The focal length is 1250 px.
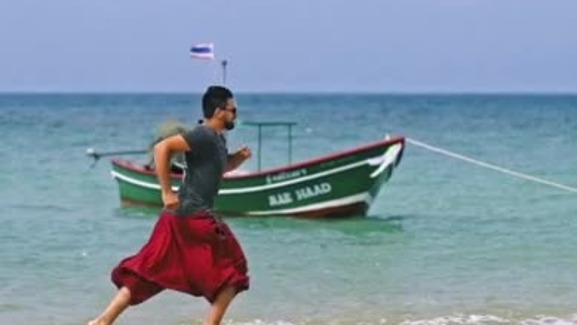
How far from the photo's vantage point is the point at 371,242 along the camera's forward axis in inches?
642

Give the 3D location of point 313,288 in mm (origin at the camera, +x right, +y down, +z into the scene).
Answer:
(247, 1233, 12233)

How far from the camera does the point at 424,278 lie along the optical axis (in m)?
13.0

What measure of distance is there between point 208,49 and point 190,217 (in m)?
9.96

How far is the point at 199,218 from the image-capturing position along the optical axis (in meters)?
7.16

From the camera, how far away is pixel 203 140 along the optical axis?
7.08m

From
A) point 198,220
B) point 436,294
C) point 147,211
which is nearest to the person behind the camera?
point 198,220

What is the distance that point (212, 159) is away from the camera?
714 centimetres

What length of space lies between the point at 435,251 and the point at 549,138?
33.7m

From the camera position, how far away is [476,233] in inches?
668

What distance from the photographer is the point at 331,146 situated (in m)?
45.9

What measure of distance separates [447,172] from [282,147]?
50.0 feet

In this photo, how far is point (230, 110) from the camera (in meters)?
7.17

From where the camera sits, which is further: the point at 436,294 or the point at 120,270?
the point at 436,294

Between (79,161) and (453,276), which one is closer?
(453,276)

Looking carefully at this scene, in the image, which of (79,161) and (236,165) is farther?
(79,161)

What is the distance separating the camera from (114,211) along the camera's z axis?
68.1 ft

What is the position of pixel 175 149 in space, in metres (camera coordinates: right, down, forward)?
(-0.63, -0.07, 6.99)

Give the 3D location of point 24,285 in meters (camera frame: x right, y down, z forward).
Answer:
(-2.60, 1.21, 12.33)

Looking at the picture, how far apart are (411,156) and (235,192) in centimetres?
1719

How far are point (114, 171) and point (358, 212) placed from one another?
4.98 meters

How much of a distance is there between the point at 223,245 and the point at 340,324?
11.2 ft

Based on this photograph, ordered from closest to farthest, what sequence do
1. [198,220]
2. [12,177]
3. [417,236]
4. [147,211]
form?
[198,220] → [417,236] → [147,211] → [12,177]
